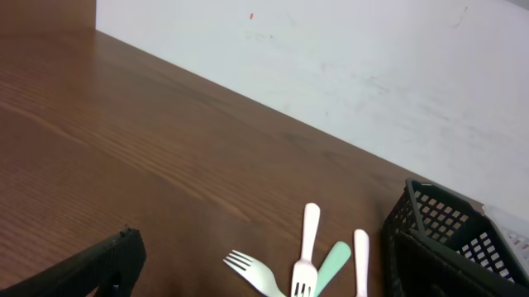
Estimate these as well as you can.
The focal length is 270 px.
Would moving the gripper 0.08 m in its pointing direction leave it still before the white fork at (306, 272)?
yes

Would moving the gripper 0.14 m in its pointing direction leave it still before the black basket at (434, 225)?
yes

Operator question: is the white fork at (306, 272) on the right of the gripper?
yes

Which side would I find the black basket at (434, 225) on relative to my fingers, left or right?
right

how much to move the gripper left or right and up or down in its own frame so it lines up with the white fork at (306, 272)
0.045 m to the right, 0.185 m down

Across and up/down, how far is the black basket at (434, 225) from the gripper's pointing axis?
0.247 m to the right, 0.202 m down

